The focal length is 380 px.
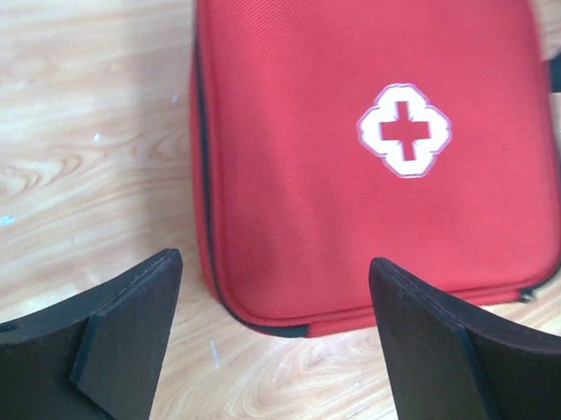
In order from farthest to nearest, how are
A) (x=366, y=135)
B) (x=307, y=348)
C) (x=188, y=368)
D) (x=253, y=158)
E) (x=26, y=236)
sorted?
(x=307, y=348) > (x=188, y=368) > (x=26, y=236) > (x=366, y=135) > (x=253, y=158)

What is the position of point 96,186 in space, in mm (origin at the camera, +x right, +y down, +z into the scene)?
(-134, -17, 274)

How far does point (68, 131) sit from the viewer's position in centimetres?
27.2

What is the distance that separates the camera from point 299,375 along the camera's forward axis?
12.04 inches

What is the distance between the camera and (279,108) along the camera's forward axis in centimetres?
21.8

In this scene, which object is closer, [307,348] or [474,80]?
[474,80]

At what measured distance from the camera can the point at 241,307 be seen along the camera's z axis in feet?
0.673

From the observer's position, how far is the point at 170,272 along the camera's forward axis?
0.136 metres

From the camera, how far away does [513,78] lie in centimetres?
27.0

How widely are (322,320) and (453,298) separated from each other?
128 millimetres

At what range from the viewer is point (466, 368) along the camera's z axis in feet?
0.237

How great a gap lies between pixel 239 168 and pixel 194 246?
107 mm

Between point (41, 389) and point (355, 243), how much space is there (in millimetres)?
184

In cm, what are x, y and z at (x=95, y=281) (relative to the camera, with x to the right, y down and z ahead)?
(-13.2, 5.1, 26.8)

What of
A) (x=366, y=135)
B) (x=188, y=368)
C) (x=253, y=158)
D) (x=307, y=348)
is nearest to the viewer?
(x=253, y=158)

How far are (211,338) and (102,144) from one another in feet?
0.546

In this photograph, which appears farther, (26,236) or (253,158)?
(26,236)

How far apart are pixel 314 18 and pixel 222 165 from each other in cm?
10.7

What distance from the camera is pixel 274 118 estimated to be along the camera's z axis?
8.54 inches

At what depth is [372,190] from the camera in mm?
232

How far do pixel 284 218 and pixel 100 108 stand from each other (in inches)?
6.70

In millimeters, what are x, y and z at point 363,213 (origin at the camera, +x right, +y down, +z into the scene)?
(49, 2, 229)
